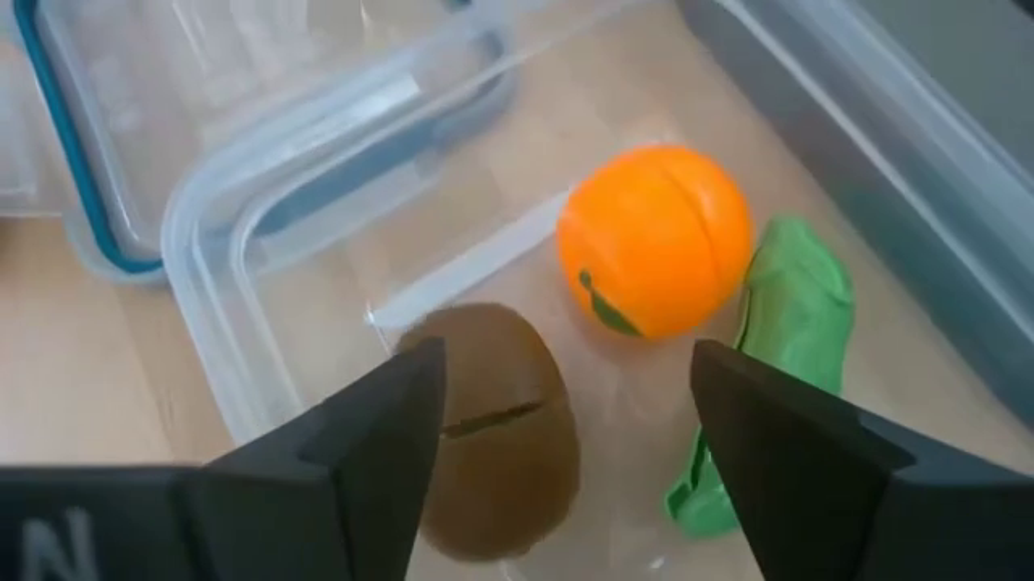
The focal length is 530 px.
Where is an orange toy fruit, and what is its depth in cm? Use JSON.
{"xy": [655, 236], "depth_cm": 13.4}
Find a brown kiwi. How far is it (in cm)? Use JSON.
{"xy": [508, 470], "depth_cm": 12.3}
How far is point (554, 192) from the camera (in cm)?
19.2
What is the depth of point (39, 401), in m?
0.182
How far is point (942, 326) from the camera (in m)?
0.162
